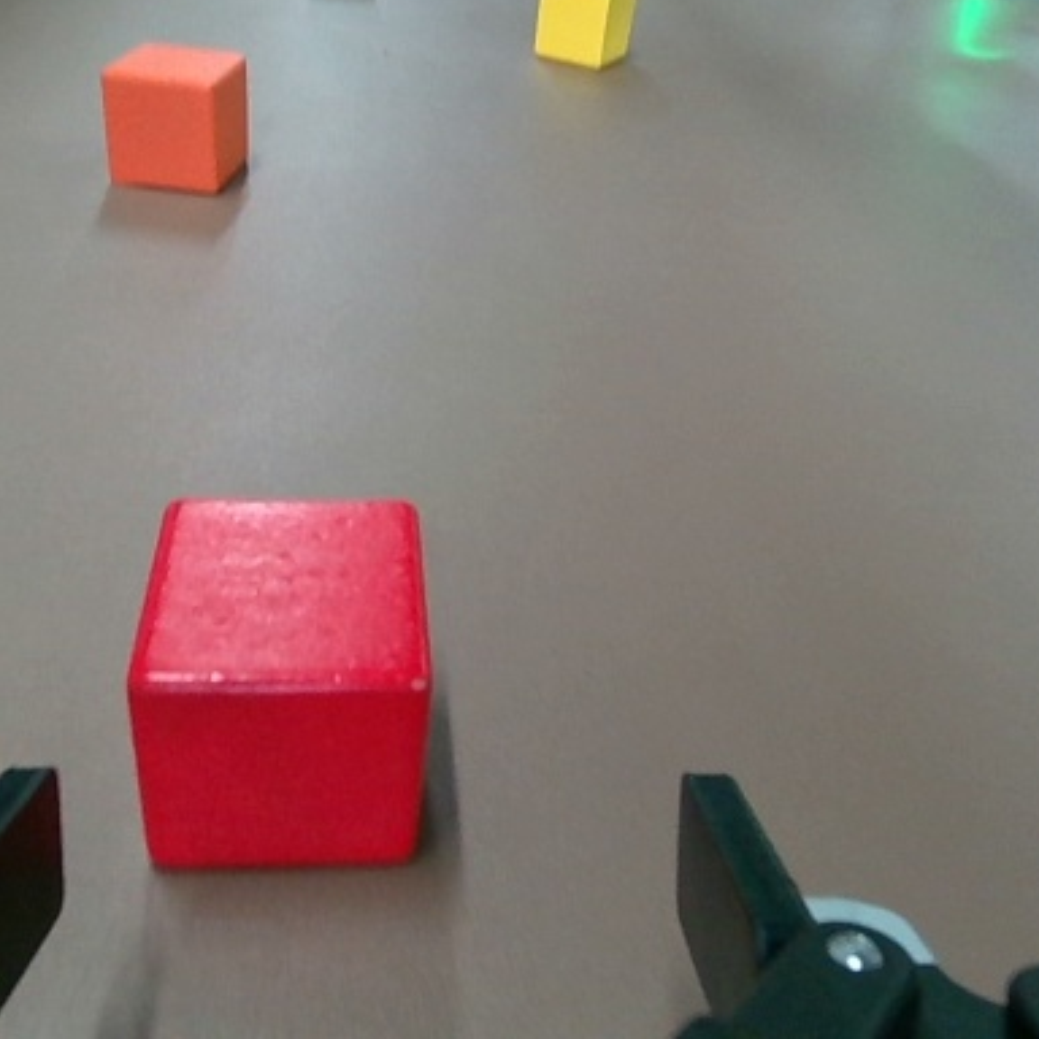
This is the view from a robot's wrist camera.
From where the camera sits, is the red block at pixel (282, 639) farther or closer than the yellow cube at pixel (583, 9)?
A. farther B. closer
B
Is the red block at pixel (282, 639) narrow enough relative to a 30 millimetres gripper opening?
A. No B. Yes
A
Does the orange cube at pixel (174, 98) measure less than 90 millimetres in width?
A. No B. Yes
B
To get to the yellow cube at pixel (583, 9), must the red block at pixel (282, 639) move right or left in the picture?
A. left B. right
B
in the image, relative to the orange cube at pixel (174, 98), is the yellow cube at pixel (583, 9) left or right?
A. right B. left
A
